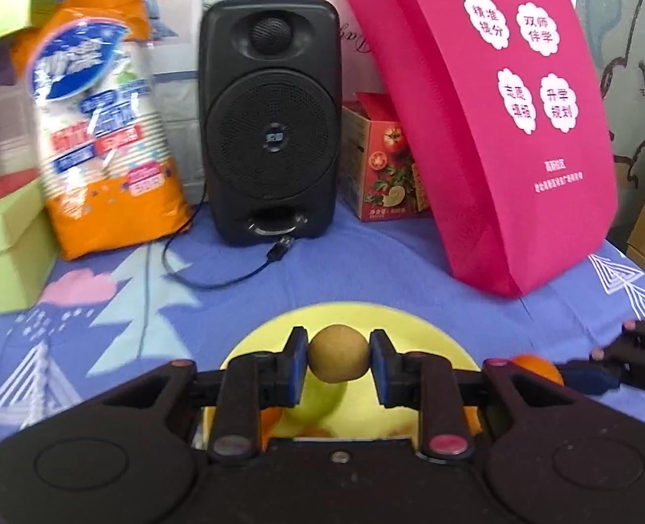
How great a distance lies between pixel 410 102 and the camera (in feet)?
1.011

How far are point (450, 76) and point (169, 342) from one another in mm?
300

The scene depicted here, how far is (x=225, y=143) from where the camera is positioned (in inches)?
11.43

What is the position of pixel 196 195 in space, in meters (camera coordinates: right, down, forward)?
(-0.150, -0.078, 0.418)

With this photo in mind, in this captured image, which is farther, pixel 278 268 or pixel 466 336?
pixel 278 268

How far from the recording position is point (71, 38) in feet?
0.745

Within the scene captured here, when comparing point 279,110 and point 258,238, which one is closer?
point 279,110

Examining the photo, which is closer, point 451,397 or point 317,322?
point 451,397

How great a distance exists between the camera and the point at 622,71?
0.534m

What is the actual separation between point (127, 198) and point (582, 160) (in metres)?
0.507

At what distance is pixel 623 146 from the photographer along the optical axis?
0.685 meters

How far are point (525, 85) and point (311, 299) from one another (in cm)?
31.4

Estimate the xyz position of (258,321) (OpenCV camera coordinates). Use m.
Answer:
(-0.049, 0.046, 0.279)

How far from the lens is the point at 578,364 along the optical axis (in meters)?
0.143

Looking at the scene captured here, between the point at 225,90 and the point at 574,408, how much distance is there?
0.297m

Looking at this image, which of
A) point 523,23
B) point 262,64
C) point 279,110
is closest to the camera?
point 262,64

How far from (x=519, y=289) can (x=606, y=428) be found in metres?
0.263

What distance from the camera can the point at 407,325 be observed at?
0.883 feet

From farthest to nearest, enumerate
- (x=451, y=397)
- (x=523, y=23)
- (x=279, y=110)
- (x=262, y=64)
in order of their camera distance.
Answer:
(x=523, y=23) → (x=279, y=110) → (x=262, y=64) → (x=451, y=397)

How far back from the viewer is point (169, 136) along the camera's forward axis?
38.5 centimetres

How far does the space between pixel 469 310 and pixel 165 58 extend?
39.6 cm

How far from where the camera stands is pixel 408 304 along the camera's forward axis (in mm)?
304

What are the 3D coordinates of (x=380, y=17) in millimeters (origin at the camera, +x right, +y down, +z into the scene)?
(54, -237, 300)
